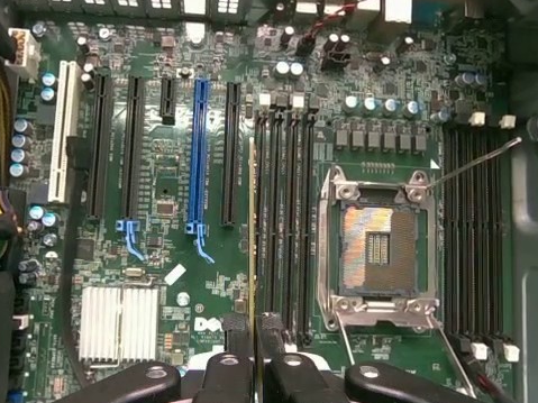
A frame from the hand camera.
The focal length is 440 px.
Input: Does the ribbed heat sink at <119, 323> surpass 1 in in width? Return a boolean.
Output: True
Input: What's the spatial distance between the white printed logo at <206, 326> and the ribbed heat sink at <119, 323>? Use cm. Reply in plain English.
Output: The Euclidean distance from the white printed logo at <206, 326> to the ribbed heat sink at <119, 323> measures 5.1 cm.
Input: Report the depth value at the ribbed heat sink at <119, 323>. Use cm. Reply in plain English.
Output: The distance between the lens and the ribbed heat sink at <119, 323> is 26.0 cm.
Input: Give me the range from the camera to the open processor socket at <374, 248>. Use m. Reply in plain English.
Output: The camera is separated from the open processor socket at <374, 248> by 0.279 m.
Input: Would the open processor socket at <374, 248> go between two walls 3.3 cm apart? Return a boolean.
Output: False
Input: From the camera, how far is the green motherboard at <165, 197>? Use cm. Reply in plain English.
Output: From where the picture was taken, the green motherboard at <165, 197> is about 27.6 cm away.
